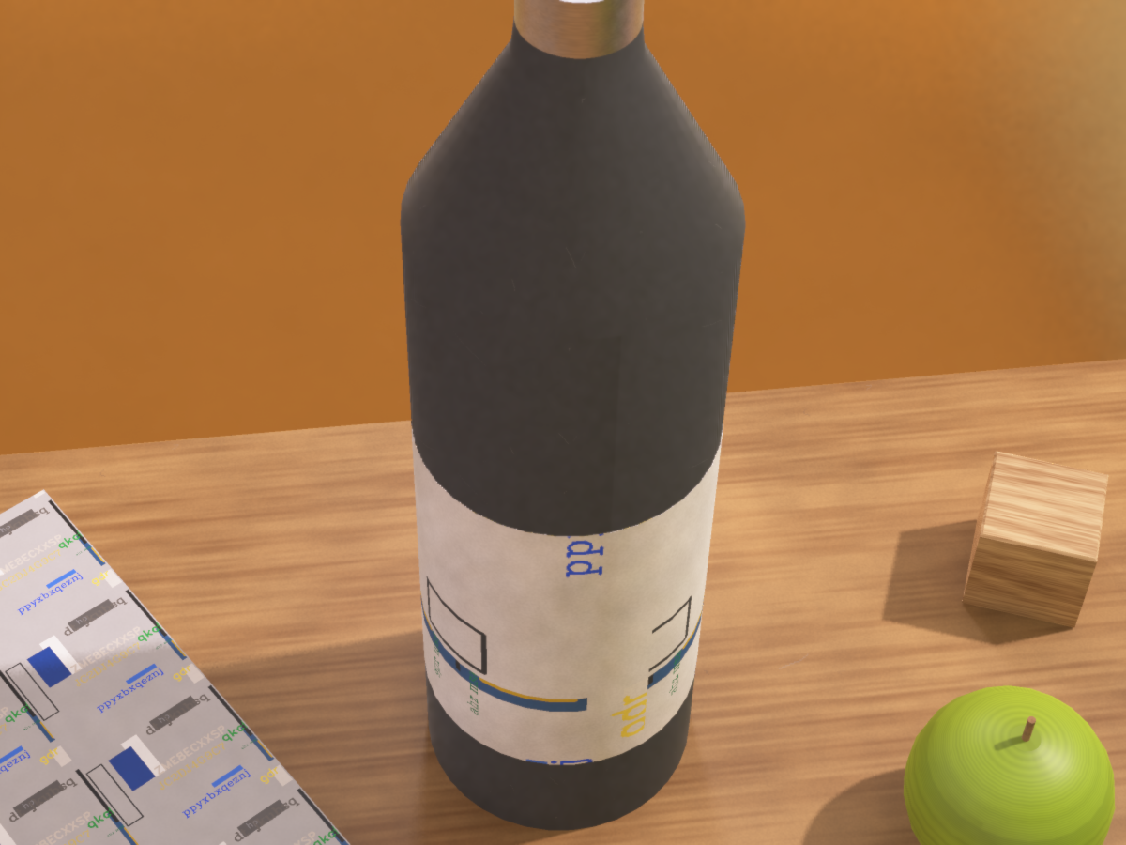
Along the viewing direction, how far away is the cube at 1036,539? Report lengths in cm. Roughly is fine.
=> It's 72 cm away.
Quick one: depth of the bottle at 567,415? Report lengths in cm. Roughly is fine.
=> Close to 54 cm.
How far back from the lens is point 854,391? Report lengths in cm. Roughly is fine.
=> Close to 82 cm.
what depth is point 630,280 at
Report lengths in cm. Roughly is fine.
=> Looks like 51 cm.
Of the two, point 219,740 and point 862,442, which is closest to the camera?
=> Should be point 219,740.
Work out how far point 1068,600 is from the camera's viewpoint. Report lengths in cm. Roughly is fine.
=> That's 74 cm.
